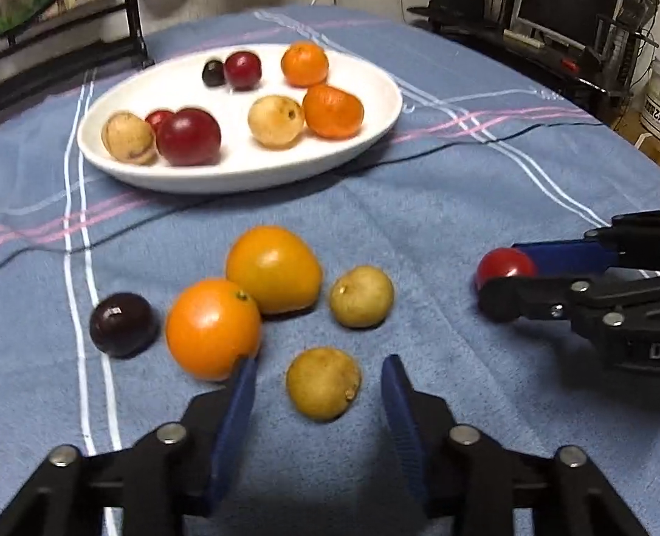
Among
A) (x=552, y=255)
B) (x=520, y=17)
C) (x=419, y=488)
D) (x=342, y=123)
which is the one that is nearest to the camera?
(x=419, y=488)

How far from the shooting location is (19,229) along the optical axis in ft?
0.63

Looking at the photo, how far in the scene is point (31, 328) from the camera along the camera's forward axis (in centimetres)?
14.8

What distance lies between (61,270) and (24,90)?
37.1 centimetres

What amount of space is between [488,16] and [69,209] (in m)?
1.50

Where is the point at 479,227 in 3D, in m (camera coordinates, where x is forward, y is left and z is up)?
(0.205, -0.087, 0.023)

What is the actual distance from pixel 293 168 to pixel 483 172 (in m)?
0.14

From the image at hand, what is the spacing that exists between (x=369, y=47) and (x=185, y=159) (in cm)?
31.9

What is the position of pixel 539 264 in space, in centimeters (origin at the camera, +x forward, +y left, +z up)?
(16.6, -10.5, 0.2)

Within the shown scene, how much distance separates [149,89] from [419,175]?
263 mm

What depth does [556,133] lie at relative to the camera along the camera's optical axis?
29.1 centimetres

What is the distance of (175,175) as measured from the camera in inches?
6.95

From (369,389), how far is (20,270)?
20.7 cm

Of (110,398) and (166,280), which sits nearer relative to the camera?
(110,398)

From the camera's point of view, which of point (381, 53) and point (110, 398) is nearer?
point (110, 398)

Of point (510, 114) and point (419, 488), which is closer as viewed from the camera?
point (419, 488)

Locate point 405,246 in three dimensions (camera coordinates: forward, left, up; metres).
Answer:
(0.193, -0.039, 0.011)

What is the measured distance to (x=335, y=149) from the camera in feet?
0.64

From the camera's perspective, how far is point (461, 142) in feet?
0.87

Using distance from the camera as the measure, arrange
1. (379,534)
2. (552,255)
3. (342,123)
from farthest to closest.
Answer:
(342,123) > (552,255) > (379,534)

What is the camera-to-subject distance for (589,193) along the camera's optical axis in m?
0.24

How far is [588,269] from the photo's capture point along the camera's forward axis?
5.93 inches

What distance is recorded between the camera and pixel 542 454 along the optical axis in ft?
0.40
